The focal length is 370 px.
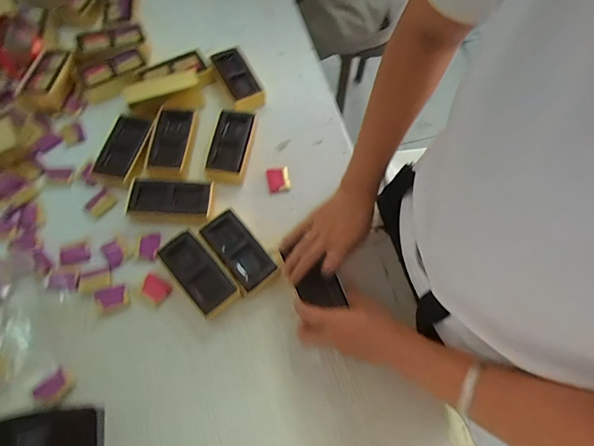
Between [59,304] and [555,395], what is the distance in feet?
1.73

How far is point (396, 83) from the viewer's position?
41.7cm

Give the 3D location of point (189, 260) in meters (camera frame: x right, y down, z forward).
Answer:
(-0.139, 0.048, 0.482)

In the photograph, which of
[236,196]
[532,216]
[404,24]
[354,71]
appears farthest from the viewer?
[354,71]

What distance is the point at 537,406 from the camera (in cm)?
27.8

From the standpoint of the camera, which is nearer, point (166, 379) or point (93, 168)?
point (166, 379)

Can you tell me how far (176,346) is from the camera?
474 millimetres

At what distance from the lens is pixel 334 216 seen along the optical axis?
460 mm

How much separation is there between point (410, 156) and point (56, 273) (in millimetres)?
528

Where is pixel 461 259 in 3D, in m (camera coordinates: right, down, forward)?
(0.134, 0.030, 0.303)

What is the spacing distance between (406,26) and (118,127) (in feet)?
1.43

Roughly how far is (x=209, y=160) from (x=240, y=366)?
0.29 meters

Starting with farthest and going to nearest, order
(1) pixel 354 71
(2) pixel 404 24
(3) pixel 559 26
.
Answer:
(1) pixel 354 71
(2) pixel 404 24
(3) pixel 559 26

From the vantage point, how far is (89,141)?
60.0cm

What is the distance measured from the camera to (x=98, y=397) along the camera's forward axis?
17.30 inches

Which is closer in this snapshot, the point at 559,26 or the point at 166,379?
the point at 559,26

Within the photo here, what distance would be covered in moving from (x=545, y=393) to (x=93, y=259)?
518 mm

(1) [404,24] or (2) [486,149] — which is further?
(1) [404,24]

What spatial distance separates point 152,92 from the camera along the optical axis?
56.5cm

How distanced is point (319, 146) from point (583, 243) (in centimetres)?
41.5

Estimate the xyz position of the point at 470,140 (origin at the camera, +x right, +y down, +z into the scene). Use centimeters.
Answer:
(12.9, -6.1, 27.7)

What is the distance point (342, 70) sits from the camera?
1.18m

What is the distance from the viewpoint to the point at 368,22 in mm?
1058
